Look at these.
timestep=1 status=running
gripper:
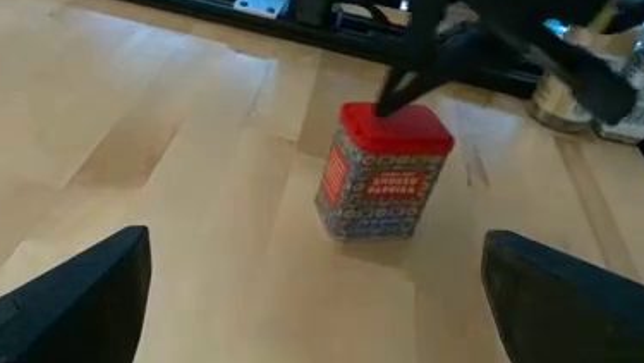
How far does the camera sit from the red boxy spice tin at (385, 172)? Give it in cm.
34.4 cm
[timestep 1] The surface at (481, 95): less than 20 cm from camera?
No
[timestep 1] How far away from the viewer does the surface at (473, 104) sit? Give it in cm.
58.2 cm
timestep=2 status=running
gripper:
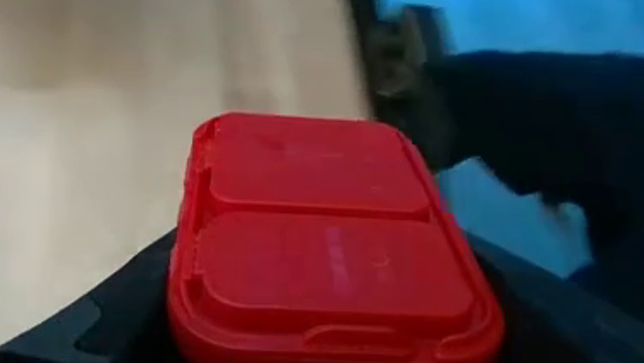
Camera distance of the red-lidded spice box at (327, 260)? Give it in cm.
8.0 cm
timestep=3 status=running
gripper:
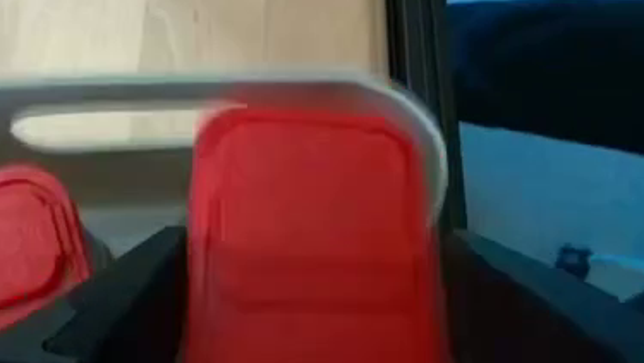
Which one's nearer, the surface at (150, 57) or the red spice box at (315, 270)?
The red spice box at (315, 270)
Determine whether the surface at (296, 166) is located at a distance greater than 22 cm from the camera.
No
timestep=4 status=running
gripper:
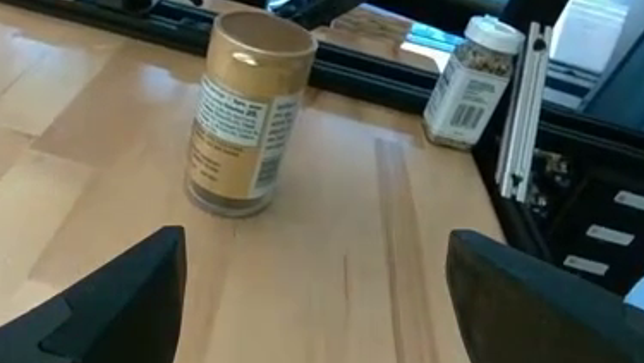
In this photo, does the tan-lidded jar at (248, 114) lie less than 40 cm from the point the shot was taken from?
Yes
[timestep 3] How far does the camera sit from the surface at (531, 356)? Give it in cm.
8.2 cm
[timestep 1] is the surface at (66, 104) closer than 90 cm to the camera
Yes
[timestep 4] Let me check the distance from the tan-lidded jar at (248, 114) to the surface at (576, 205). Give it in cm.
41.3 cm
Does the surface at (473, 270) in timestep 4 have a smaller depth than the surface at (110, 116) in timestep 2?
Yes
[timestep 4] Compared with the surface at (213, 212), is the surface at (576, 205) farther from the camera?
Yes
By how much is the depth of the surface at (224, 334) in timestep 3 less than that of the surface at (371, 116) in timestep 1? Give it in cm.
25.3 cm
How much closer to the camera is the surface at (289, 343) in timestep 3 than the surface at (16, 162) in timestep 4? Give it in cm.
22.4 cm
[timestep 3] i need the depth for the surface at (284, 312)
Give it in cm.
9.6 cm
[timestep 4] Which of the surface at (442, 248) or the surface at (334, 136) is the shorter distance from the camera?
The surface at (442, 248)
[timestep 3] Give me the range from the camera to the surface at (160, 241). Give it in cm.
9.4 cm
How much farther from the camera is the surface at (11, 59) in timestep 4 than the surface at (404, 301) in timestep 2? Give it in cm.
33.4 cm
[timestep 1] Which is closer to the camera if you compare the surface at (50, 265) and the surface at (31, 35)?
The surface at (50, 265)
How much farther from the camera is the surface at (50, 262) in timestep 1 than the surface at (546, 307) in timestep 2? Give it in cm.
22.7 cm
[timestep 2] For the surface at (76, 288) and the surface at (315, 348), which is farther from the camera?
The surface at (76, 288)
